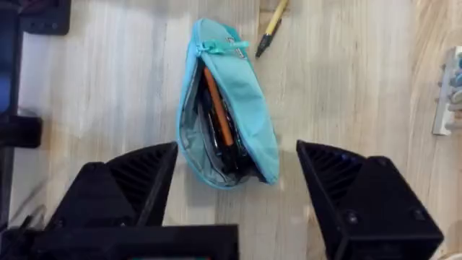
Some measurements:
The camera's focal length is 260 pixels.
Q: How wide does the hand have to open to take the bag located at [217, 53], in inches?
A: 4.3 in
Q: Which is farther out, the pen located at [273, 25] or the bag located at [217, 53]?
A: The pen
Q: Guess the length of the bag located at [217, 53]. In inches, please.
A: 8.2 in
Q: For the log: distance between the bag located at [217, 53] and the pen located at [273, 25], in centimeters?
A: 12.3 cm
